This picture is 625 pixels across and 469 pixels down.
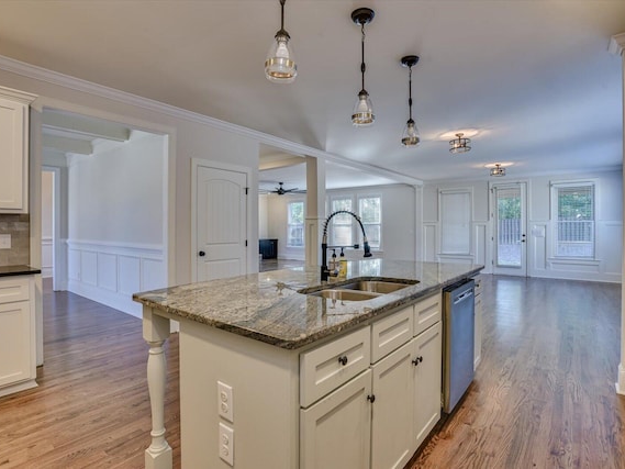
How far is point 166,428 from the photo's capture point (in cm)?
207

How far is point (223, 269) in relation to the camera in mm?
4310

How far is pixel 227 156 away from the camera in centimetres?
435

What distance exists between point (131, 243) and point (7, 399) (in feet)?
8.10

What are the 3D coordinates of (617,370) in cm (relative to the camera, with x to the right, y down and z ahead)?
(250, 112, 280)

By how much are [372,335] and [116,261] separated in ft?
15.5

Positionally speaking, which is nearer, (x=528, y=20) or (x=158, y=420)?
(x=158, y=420)

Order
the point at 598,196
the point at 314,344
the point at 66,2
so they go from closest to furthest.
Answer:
the point at 314,344 → the point at 66,2 → the point at 598,196

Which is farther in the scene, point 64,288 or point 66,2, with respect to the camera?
point 64,288

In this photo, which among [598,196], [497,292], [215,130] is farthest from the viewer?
[598,196]

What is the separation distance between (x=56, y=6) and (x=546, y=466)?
372cm

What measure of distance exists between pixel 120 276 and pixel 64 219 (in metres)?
2.51

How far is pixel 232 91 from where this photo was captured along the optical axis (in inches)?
128

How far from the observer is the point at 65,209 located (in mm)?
6444

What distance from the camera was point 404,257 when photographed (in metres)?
10.0

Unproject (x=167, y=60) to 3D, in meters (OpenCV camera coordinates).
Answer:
(-1.12, -1.34, 2.70)

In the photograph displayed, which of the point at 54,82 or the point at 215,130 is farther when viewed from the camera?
the point at 215,130

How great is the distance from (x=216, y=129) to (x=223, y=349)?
346cm

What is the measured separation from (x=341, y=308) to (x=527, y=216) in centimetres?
859

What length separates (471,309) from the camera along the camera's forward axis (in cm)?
245

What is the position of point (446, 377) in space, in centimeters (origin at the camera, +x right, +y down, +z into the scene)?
(82, 87, 210)

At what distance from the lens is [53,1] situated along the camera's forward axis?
2.03m

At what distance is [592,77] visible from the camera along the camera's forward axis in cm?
293
